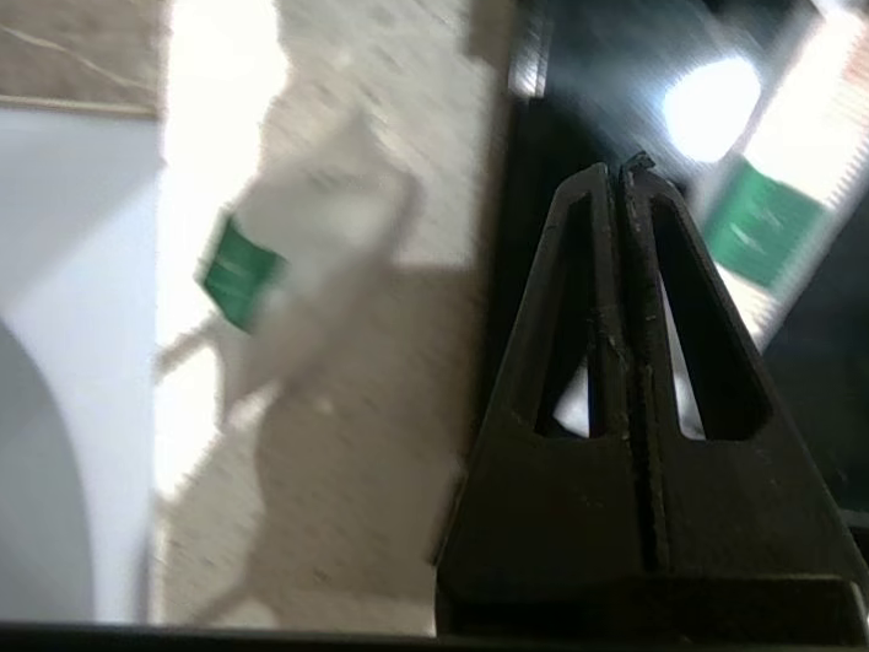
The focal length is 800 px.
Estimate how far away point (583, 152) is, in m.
0.229
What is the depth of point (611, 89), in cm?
22.4
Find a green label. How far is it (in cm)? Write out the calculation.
Position in the image: (244, 267)
Endpoints: (210, 257), (263, 289)
Span in pixels = √((263 - 210)² + (289 - 257)²) = 62 px
Real span ≈ 1.7 cm
Distance from the camera = focal length × real span / span in pixels = 800 × 1.7 / 62 = 21.9 cm
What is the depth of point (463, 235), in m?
0.240
